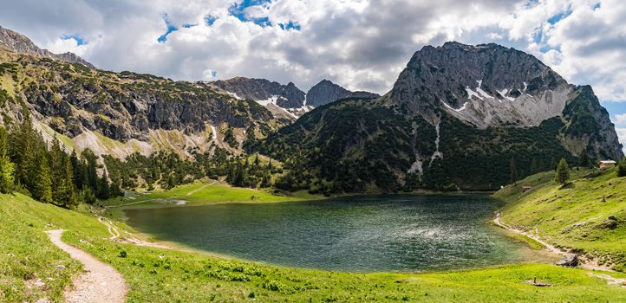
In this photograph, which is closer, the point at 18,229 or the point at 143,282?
the point at 143,282

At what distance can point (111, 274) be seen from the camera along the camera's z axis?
1156 inches

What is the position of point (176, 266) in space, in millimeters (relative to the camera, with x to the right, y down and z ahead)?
(-14764, 12421, 37094)

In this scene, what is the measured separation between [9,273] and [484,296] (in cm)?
4035

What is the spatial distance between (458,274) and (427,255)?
19.5 m

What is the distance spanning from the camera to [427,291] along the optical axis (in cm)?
3772

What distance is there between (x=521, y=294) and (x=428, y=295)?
10.5 m

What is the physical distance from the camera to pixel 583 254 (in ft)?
220

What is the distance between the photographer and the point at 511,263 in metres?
68.3

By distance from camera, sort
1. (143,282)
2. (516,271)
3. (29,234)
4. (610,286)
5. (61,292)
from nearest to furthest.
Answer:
(61,292) → (143,282) → (29,234) → (610,286) → (516,271)

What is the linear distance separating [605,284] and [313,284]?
129 ft

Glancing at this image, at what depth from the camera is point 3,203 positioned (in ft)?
174

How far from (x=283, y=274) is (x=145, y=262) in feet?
50.1

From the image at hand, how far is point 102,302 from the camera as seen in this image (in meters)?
23.1

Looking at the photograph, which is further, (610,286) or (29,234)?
(610,286)

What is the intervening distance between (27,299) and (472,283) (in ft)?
168

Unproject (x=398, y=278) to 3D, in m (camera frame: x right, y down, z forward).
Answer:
(13.11, 19.49, 52.66)

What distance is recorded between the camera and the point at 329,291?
111 feet

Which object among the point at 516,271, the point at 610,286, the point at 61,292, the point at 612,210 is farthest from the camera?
the point at 612,210

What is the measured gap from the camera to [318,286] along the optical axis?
36.0 meters

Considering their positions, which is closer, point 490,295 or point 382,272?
point 490,295

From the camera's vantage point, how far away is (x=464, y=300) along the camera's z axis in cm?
3350

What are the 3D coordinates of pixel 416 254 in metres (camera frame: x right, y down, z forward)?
(24.06, 23.86, 79.69)
